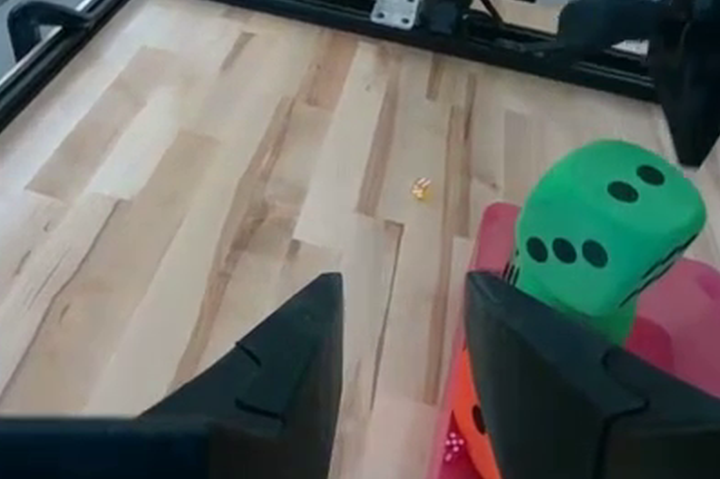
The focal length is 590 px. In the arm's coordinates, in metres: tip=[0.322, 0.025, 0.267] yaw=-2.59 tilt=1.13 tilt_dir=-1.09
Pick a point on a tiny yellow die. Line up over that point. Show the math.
Tiny yellow die: at (419, 189)
Where the gripper would land: below the image
Offset right in the image ≈ 0.087 m
Offset up in the image ≈ 0.314 m
Image right, in the arm's axes = (cos(yaw), sin(yaw)) = (cos(-2.59), sin(-2.59)) = (-0.852, -0.524)
Image up, in the arm's axes = (-sin(yaw), cos(yaw)) = (0.524, -0.852)
Move = offset right * image right + offset up * image up = 0.087 * (-0.852, -0.524) + 0.314 * (0.524, -0.852) = (0.090, -0.313) m
New position = tip + move = (0.322, 0.025) + (0.090, -0.313) = (0.412, -0.288) m
Length of the move = sqrt(0.090^2 + (-0.313)^2) = 0.326 m
Lined up to begin with (within 0.02 m)? 0.326 >= 0.02, so no
